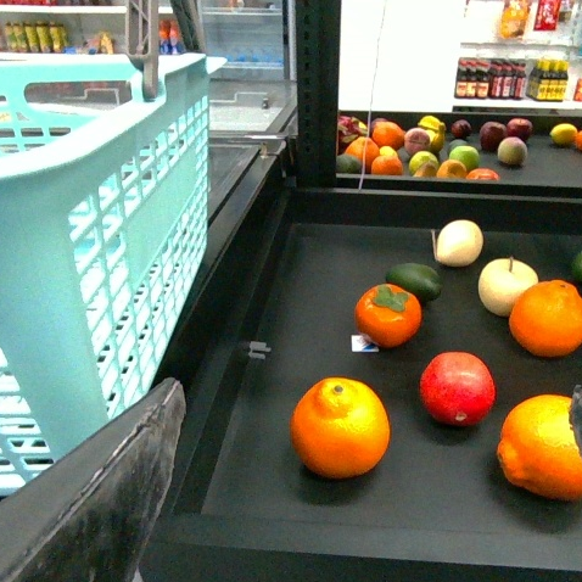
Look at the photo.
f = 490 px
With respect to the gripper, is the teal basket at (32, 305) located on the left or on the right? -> Left!
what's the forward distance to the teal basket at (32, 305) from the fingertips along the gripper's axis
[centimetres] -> Around 8.7 centimetres forward.
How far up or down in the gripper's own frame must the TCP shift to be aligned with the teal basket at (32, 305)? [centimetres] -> The up/down offset of the teal basket at (32, 305) from the tool axis, in the end effector's frame, is 2.9 centimetres down.
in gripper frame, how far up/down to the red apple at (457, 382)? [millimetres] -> The TCP, moving up or down in the gripper's frame to center on the red apple at (457, 382), needs to go 269 millimetres down.
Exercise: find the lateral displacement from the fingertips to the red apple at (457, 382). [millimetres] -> Roughly 125 millimetres right for the red apple at (457, 382).
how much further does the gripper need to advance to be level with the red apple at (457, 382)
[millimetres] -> That'd be 326 millimetres.
